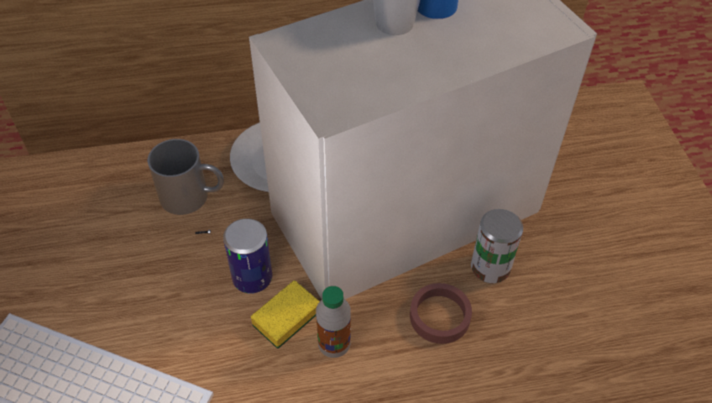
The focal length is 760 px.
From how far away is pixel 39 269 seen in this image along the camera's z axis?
1.261 meters

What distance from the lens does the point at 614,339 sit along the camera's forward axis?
3.905 feet

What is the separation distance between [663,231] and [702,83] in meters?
1.709

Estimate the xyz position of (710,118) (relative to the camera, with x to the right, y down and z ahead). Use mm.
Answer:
(1244, -290, 2676)

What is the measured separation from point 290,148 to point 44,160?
0.600 meters

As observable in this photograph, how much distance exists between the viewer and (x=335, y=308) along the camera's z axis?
3.515 feet

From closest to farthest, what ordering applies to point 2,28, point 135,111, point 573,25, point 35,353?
point 573,25 < point 35,353 < point 2,28 < point 135,111

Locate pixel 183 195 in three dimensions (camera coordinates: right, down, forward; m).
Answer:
(-0.293, -0.011, 1.295)

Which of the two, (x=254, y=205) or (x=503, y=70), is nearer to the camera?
(x=503, y=70)

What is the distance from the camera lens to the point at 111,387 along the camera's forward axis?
1.115m

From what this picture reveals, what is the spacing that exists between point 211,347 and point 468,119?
52.3 cm

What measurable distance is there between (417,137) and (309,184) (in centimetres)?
15.9

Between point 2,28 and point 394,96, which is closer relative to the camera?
point 394,96

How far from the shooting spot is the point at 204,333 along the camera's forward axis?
1.190m

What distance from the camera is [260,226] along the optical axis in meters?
1.169

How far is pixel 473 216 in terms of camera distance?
1239 millimetres

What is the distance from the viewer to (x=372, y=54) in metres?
1.012

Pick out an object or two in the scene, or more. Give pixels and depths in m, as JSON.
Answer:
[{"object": "mug", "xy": [184, 185], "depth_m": 1.279}, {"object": "bottle", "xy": [333, 322], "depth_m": 1.086}]
